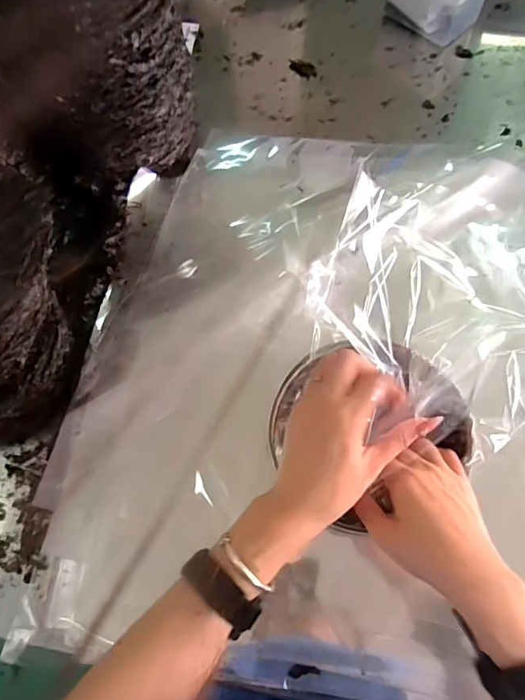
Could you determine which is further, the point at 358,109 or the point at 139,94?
the point at 358,109

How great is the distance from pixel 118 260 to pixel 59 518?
300 mm

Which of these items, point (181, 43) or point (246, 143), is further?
point (246, 143)

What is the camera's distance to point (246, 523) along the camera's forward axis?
0.343 metres

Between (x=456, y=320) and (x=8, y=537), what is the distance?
521mm

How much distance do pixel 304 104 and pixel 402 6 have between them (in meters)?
0.199

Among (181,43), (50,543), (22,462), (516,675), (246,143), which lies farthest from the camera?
(246,143)

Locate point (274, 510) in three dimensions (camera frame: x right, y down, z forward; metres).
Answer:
(0.009, 0.118, 0.339)

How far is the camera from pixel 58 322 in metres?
0.508

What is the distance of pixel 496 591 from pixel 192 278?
0.421 m

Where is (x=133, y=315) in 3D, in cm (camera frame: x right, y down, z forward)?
(-14.2, -3.6, 53.3)

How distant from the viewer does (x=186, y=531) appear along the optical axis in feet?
1.490

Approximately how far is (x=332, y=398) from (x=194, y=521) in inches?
8.12

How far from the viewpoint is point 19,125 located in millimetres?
551

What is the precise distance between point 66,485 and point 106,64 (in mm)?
407

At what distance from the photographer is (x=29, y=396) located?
0.474 m

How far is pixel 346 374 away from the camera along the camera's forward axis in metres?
0.364

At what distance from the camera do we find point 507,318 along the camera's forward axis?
20.07 inches

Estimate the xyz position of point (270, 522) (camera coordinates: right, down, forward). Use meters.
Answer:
(0.006, 0.126, 0.335)

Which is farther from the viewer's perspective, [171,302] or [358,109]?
[358,109]

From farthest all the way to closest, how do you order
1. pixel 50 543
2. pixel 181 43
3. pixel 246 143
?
pixel 246 143 > pixel 181 43 > pixel 50 543

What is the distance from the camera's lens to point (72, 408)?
483 millimetres

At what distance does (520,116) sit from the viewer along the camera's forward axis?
0.671 metres
